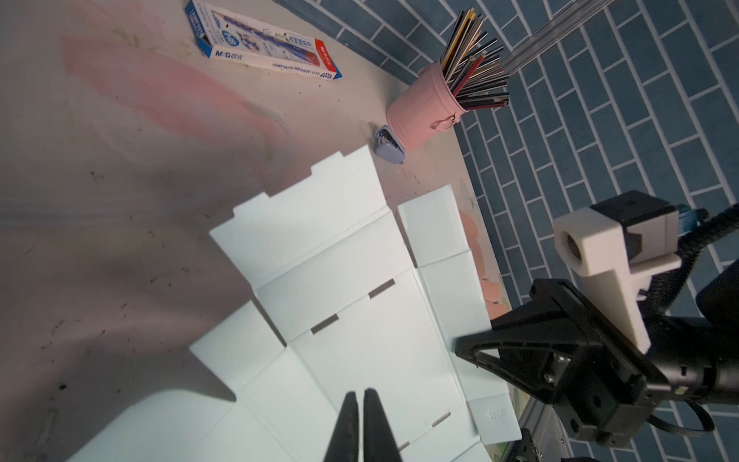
1. Is point 166,335 nearer to the point the photo was taken from than point 233,370? Return a boolean.
False
2. What distance is point 432,232 from the camera at? (Unit: centimetres)
Roughly 17.6 centimeters
3. Say which is more distant from the camera: point 305,76 or point 52,88.
Point 305,76
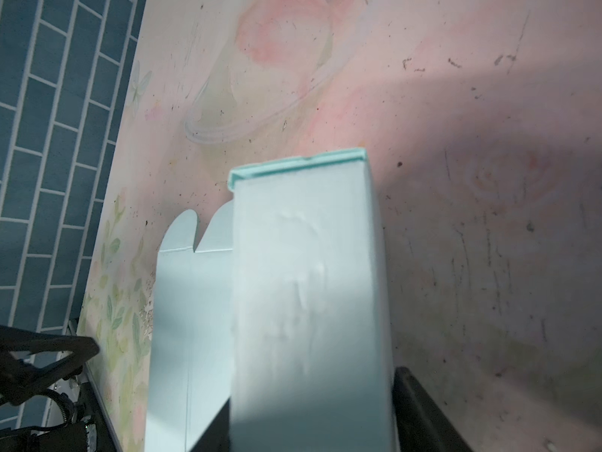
4. Is point 269,261 nearer to the point the photo was taken from than point 61,321? Return a boolean.
True
5. What distance is point 570,170 from the camera at? (Unit: centimetres)
Roughly 10.4 centimeters
6. Say which is more distant from the camera: point 215,53 or point 543,353.
Point 215,53
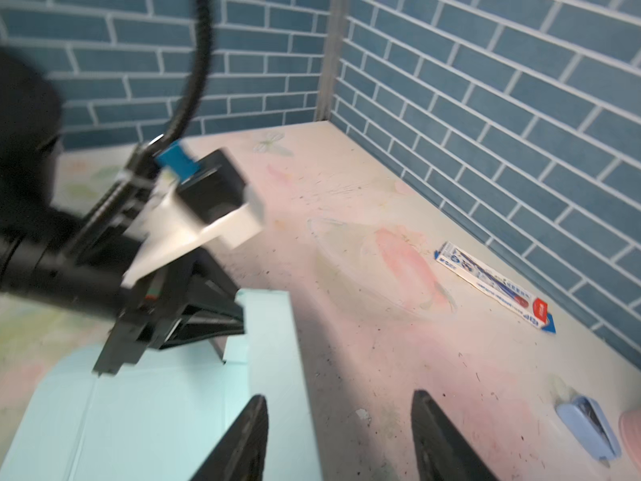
7. Is point 176,461 nearer to the point the photo was taken from than point 186,183? Return a boolean.
False
8. What distance is point 188,452 from the camera at? (Unit: centimetres)
Roughly 22.5 centimeters
9. Say which is more distant from the camera: point 607,403 or point 296,57.
Point 296,57
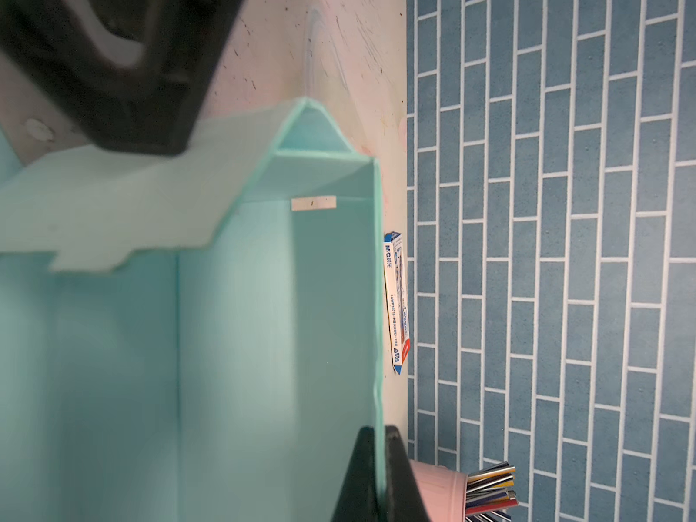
10. Is point 164,152 nearer to the point the photo was taken from than point 694,386? Return a boolean.
True
11. What distance is point 512,312 from the camera at? (Unit: centimetres)
Roughly 48.1 centimeters
